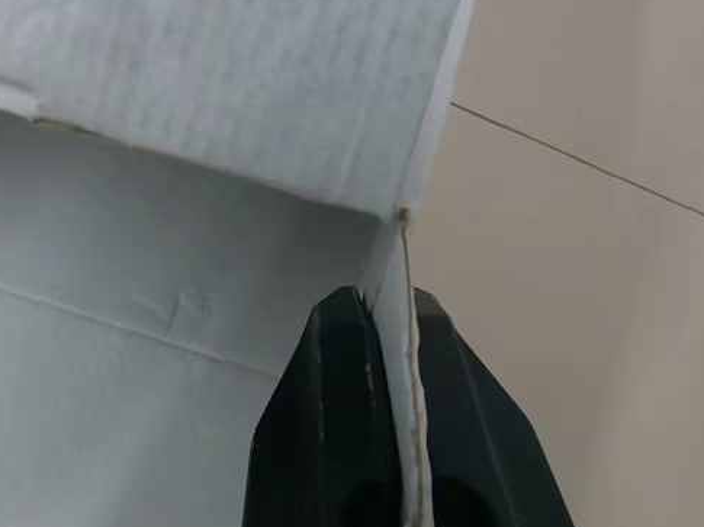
Tell me the distance between the camera and the spot at column 347, row 411.
A. 1.4 inches B. 2.5 inches
Answer:
B
What is the true 3D distance from the spot at column 579, row 325 to the spot at column 633, row 273?
A. 0.9 inches B. 0.2 inches C. 0.4 inches D. 0.1 inches
Answer:
A
Say whether the spot at column 237, row 108 sits closer to the lens than the spot at column 633, row 273 does.
A. No B. Yes
Answer:
B
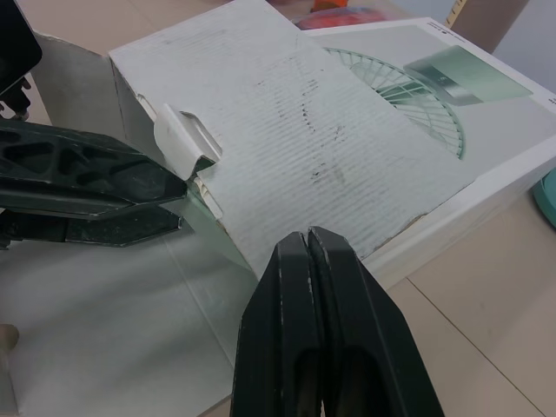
Tell me the distance between the camera and the spot at column 180, row 31.
A. 24.7 inches B. 6.3 inches C. 12.5 inches
Answer:
B
What is the true 3D distance from the spot at column 357, row 20 to the spot at column 185, row 170?
A. 4.8 inches B. 27.2 inches C. 8.5 inches D. 15.2 inches
Answer:
D
Say whether the spot at column 185, row 170 sits closer to the lens than the spot at column 48, row 187 does.
A. Yes B. No
Answer:
B
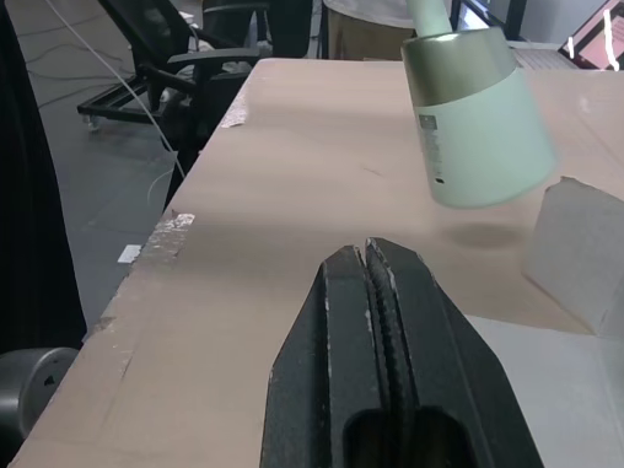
Tell me the distance between the camera and the spot at column 327, row 291.
A. 1.6 inches B. 3.0 inches
Answer:
B
What is the true 3D distance from the spot at column 248, row 274 to the spot at column 116, row 306?
A. 1.1 inches B. 3.1 inches C. 1.8 inches
Answer:
B
Say whether the spot at column 116, row 306 sits closer to the lens than the spot at column 173, row 463 does.
A. No B. Yes
Answer:
A
